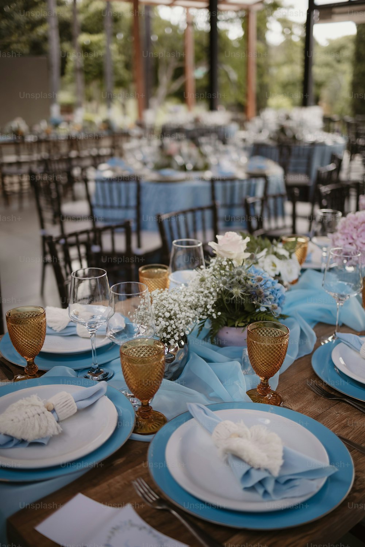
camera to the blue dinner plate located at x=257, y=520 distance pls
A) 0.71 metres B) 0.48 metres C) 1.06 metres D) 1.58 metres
C
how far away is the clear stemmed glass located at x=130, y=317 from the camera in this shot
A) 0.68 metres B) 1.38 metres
B
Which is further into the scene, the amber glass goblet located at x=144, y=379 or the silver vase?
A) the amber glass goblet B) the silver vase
B
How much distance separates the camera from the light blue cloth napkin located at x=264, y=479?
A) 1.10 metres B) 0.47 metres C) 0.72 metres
A
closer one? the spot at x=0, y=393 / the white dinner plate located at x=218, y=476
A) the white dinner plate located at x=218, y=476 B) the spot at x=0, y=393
A
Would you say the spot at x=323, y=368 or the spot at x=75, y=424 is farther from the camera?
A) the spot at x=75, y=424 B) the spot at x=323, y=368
B
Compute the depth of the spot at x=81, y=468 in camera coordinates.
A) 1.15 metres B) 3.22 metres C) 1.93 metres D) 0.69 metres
A
